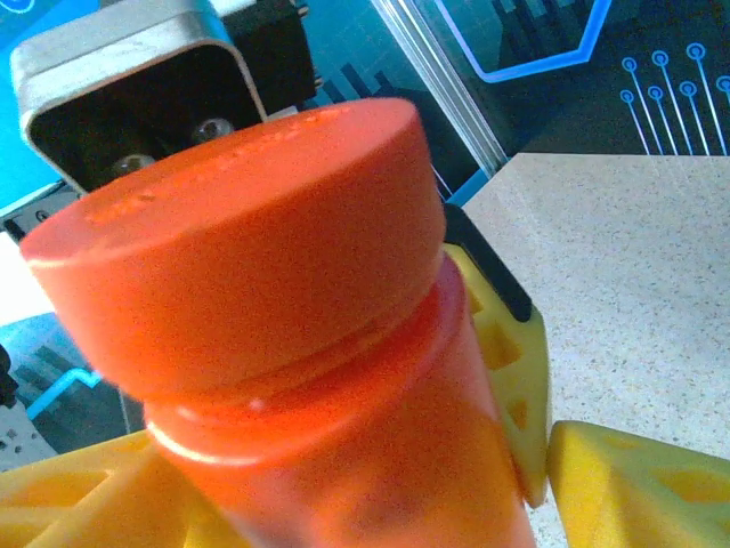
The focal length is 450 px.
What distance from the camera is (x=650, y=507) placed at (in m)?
0.06

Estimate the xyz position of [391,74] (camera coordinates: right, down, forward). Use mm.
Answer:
(43, -351, 766)

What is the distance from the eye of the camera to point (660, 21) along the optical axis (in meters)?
0.44

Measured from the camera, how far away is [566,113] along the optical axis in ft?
2.07

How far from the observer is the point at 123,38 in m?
0.08

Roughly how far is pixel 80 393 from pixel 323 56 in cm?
67.6

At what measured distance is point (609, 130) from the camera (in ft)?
1.93

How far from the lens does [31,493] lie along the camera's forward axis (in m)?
0.07

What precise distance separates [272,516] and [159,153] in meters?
0.07

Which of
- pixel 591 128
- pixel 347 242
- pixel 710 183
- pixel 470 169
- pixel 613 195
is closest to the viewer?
pixel 347 242

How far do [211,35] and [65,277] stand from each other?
57mm

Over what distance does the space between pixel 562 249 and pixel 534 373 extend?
49.8 centimetres

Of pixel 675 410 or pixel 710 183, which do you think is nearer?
pixel 675 410

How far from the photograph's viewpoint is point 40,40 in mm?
83

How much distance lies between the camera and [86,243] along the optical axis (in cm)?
4.6

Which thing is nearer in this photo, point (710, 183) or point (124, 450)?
point (124, 450)

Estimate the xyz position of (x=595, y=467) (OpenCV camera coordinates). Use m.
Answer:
(0.039, 0.032, 0.075)
